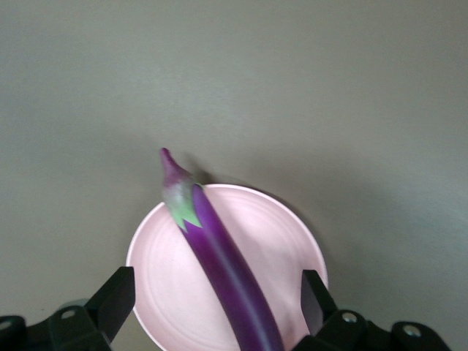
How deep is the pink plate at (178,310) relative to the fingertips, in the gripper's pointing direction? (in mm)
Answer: That'd be 136 mm.
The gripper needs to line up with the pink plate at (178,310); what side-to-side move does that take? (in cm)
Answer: Probably 5.3 cm left.
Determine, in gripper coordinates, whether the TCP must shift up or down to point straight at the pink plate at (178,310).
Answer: Move down.
